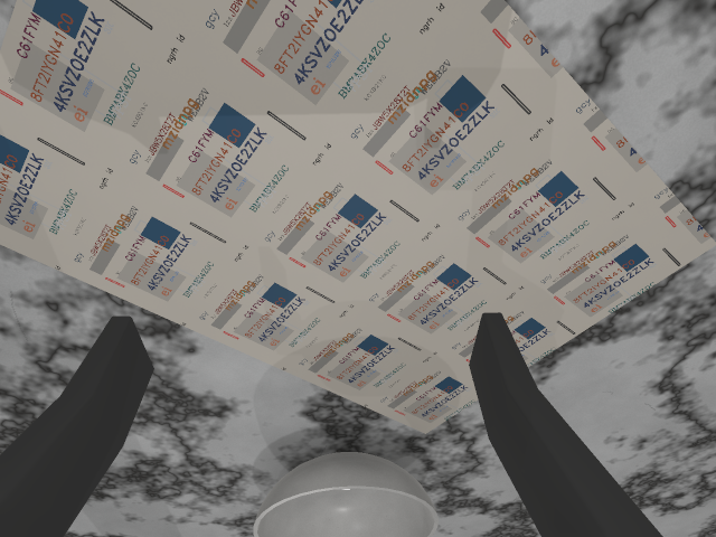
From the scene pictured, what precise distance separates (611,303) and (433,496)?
23.4 cm

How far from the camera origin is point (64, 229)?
20.5cm

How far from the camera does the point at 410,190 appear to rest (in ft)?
0.661

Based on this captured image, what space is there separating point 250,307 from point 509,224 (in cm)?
13.8

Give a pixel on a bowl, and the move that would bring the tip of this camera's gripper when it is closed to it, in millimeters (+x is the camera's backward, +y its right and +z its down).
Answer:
[347, 505], offset (-246, 4, 173)

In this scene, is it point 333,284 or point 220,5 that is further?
point 333,284

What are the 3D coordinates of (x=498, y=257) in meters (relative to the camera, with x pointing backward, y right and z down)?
(-0.228, 0.070, -0.005)

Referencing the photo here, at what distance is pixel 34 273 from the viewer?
21.9 cm

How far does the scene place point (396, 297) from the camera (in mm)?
241

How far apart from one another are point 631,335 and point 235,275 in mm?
231

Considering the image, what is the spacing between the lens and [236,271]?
22.5 centimetres

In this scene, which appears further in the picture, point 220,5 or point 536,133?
point 536,133

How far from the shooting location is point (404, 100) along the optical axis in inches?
6.95

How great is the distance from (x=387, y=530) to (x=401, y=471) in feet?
0.300

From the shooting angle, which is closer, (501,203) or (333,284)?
(501,203)

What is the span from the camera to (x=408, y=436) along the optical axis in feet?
1.075

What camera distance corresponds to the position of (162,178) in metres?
0.192

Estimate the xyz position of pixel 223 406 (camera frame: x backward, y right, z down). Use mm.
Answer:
(-293, -87, 89)
